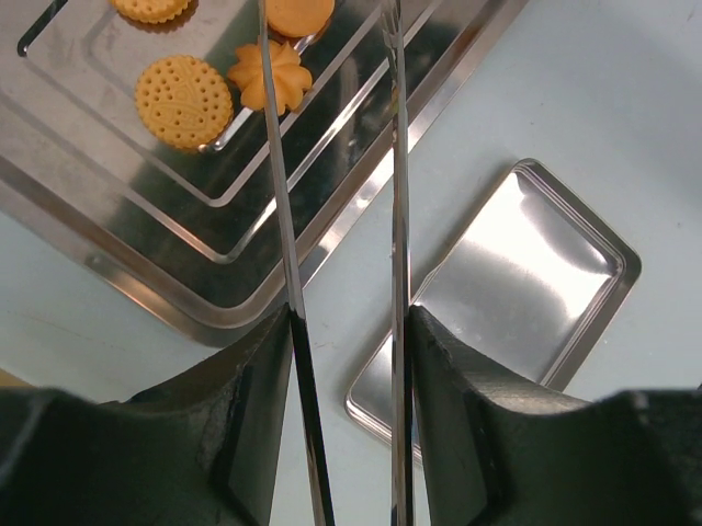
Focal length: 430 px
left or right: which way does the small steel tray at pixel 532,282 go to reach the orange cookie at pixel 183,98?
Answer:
Left.
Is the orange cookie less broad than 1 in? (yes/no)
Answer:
No.
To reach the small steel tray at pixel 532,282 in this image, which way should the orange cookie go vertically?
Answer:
Down.
